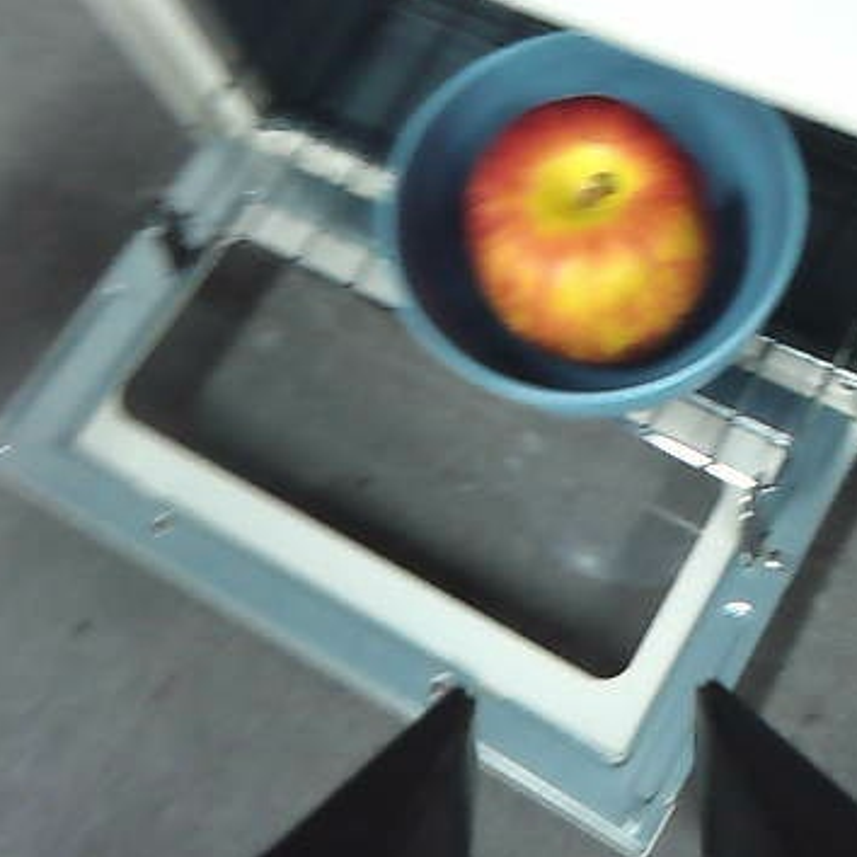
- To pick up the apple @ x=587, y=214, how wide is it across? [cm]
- 7 centimetres.
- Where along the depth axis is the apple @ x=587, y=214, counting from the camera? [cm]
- 30 centimetres.
